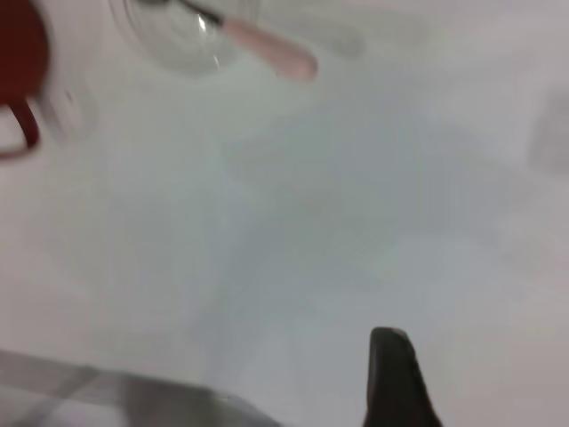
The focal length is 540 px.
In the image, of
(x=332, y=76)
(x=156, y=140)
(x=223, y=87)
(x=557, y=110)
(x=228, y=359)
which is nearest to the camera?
(x=557, y=110)

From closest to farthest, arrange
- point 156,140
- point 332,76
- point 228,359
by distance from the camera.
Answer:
point 332,76 < point 156,140 < point 228,359

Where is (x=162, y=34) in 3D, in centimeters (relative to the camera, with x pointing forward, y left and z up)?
(32.4, 7.0, 11.0)

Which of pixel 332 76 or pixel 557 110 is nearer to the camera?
pixel 557 110

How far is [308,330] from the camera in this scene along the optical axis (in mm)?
365

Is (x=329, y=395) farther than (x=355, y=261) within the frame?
Yes

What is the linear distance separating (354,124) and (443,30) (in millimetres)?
64

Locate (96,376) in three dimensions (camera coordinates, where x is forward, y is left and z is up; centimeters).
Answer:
(50.5, 17.0, -14.6)

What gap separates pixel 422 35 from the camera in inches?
10.03

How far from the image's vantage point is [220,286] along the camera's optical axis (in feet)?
1.268

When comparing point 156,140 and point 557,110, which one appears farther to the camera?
point 156,140

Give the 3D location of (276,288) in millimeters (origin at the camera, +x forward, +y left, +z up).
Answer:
(364, 3, -47)

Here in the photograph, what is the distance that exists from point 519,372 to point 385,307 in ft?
0.265

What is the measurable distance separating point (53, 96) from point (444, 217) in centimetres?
28.2

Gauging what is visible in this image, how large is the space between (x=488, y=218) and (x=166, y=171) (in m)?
0.206

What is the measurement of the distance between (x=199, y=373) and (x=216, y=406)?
0.103ft

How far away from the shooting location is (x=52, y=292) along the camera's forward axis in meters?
0.489

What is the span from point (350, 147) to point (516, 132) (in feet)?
0.272

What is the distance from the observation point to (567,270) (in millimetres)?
271

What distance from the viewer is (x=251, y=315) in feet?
1.261

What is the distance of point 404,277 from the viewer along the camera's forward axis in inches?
12.38

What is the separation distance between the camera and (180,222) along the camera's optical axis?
380mm

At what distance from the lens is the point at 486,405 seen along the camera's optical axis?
12.76 inches
